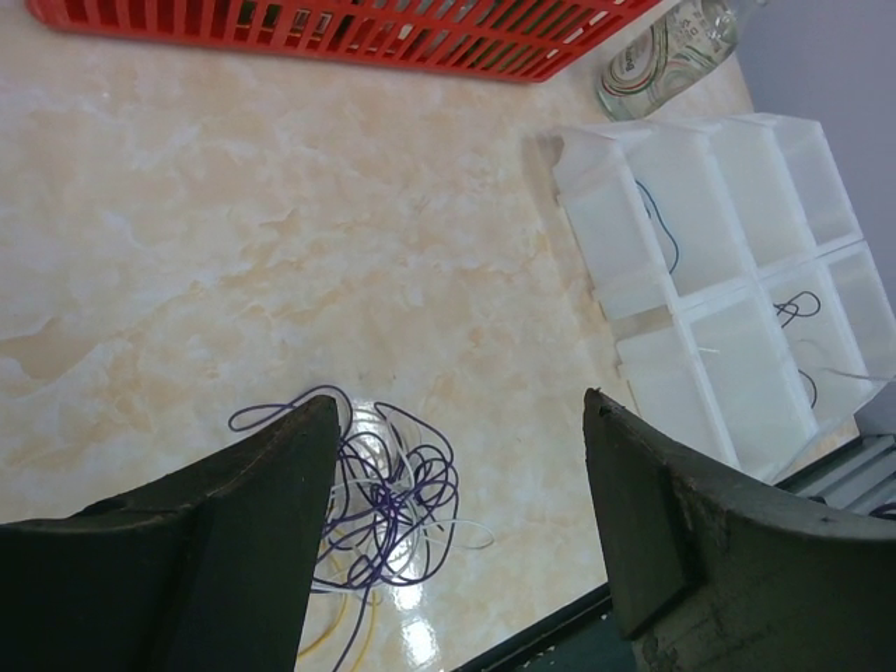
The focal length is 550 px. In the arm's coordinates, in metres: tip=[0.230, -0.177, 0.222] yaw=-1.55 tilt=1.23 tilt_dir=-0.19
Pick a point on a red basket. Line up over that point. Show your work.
Red basket: pixel (514, 41)
Spot straight below the gripper: (281, 460)
Error right in the image ≈ 0.125 m
Error up in the image ≈ 0.308 m
Image right, in the arm's axes = (cos(yaw), sin(yaw)) = (cos(-1.55), sin(-1.55)) = (0.021, -1.000)
Image up, in the arm's axes = (-sin(yaw), cos(yaw)) = (1.000, 0.021)
Move = error right × image right + error up × image up = 0.125 × (0.021, -1.000) + 0.308 × (1.000, 0.021) = (0.311, -0.119) m
Target = tip + move = (0.230, -0.177) + (0.311, -0.119) = (0.541, -0.296) m
Length of the move = √(0.311² + (-0.119)²) = 0.333 m
Lined up already (within 0.02 m)? 0.333 ≥ 0.02, so no
